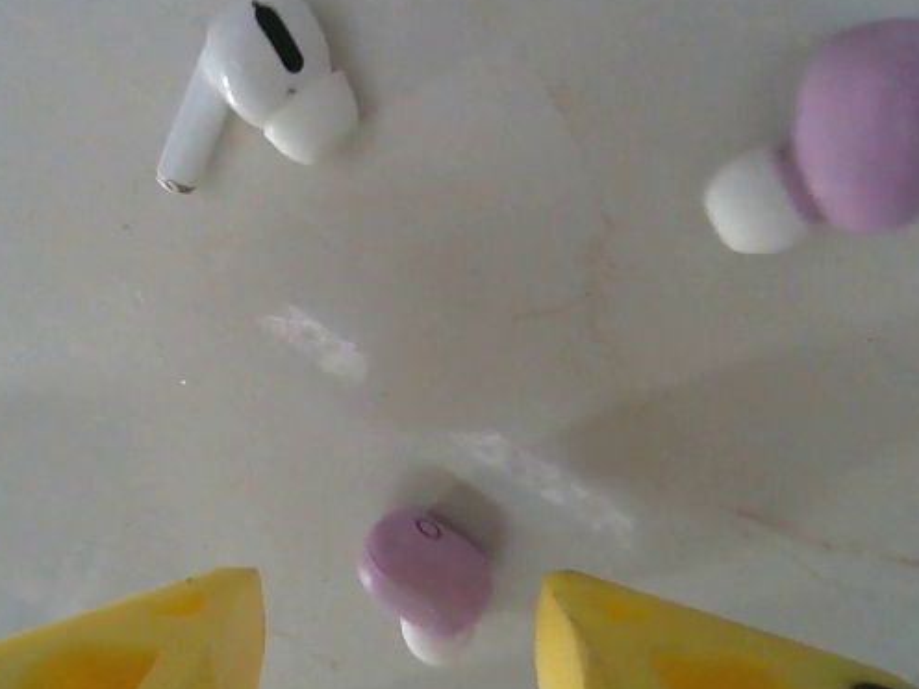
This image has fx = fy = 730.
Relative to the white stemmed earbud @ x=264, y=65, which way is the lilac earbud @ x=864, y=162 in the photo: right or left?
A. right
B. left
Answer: A.
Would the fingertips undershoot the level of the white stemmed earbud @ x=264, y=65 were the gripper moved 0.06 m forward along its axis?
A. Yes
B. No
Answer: B.
